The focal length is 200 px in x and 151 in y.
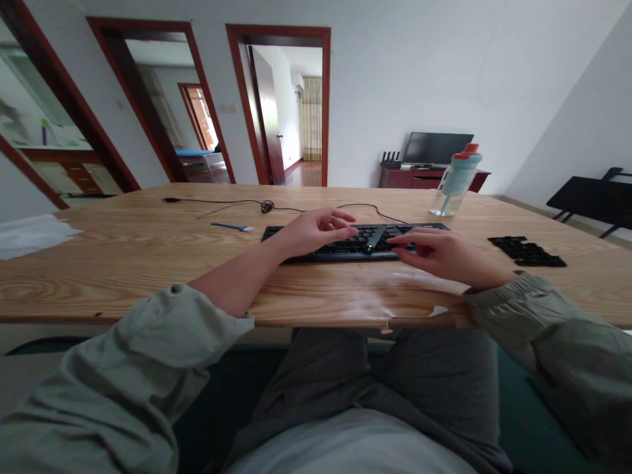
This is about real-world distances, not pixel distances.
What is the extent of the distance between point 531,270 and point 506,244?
0.336 ft

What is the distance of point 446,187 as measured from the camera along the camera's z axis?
20.73 inches

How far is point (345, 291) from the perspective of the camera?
0.301 meters

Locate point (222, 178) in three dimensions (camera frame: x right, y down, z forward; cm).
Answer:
(-232.2, -195.6, 531.3)

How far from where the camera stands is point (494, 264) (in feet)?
0.746

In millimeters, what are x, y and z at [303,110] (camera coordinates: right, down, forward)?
(-295, -3970, 4819)

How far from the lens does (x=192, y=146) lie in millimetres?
5952

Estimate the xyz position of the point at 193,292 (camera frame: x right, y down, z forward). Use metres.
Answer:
(-0.123, 0.074, 0.219)

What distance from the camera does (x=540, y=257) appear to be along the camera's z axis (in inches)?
14.27

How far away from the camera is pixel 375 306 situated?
277mm

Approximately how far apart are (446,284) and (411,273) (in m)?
0.055

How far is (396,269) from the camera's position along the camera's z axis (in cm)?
34.5

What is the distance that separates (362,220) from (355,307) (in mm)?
330

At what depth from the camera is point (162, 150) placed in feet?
7.801

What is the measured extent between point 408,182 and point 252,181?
188.7cm

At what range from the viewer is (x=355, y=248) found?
385mm

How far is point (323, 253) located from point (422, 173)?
245.9 cm
